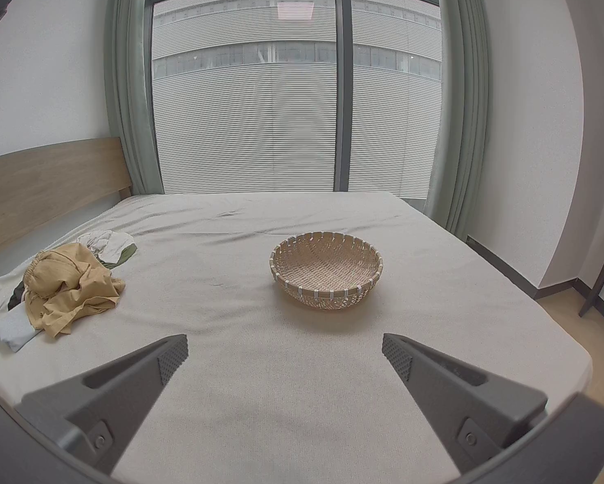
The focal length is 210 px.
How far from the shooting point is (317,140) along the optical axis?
1.418m

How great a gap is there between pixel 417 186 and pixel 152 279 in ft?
5.666

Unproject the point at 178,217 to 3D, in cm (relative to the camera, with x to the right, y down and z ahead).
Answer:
(-61.2, -11.9, 94.0)

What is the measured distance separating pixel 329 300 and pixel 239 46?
1663 millimetres

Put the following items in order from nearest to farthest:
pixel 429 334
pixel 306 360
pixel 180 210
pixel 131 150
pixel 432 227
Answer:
pixel 306 360 < pixel 429 334 < pixel 432 227 < pixel 180 210 < pixel 131 150

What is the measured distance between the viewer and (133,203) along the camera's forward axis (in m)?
1.142

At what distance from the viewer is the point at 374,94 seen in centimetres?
120.9

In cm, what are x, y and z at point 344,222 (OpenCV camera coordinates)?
(18.8, -8.7, 92.8)

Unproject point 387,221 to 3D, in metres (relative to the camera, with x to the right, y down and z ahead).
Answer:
(0.400, -0.093, 0.951)

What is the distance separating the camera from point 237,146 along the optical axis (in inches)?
54.42

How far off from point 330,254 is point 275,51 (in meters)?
1.436

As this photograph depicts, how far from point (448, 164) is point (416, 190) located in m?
0.311

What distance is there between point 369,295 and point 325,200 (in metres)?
0.846

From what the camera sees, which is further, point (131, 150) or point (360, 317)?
point (131, 150)

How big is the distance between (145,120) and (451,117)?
212.3 cm

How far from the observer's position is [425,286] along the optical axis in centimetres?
52.3

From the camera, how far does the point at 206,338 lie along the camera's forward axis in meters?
0.375

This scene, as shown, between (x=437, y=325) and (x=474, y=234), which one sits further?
(x=474, y=234)

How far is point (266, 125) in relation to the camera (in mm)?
1344

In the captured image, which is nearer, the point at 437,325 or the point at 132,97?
the point at 437,325

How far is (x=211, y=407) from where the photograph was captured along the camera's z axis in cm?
25.8

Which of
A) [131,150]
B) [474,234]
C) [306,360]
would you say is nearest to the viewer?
[306,360]

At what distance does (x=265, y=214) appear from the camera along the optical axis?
994 mm
